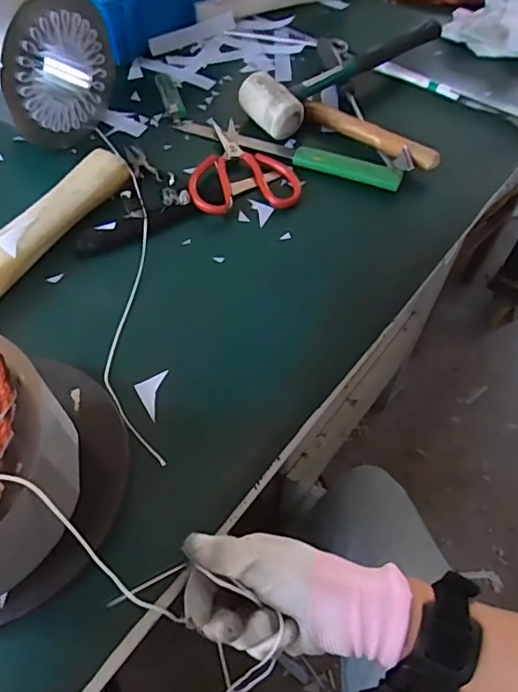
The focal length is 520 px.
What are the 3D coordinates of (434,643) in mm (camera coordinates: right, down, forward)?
(102, 173, 305)

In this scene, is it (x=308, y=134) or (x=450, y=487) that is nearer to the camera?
(x=308, y=134)

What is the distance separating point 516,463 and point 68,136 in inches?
42.41

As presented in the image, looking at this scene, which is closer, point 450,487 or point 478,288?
point 450,487

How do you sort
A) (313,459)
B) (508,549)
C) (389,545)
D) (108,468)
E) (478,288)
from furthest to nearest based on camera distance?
1. (478,288)
2. (508,549)
3. (313,459)
4. (389,545)
5. (108,468)

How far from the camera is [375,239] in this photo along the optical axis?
1.742 ft

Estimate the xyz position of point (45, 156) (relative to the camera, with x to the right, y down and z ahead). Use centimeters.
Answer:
(-23.8, -21.1, 58.4)

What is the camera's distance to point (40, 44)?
0.50 meters

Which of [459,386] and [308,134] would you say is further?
[459,386]

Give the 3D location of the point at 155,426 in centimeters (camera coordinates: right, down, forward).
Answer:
(-8.0, 6.3, 40.6)

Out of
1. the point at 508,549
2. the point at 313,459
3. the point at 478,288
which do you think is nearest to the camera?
the point at 313,459

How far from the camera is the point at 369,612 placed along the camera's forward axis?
1.033 feet

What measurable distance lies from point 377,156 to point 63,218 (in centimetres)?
33.3

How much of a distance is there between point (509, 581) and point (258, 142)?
0.94m

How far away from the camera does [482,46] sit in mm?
673

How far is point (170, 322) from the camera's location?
0.47m

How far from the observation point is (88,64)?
559mm

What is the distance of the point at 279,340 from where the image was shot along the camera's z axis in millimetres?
461

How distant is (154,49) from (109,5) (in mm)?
85

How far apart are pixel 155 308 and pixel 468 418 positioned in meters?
0.92

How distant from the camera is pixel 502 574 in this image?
102.4cm

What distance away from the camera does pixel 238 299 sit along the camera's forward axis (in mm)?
483

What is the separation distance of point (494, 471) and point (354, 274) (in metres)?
0.81
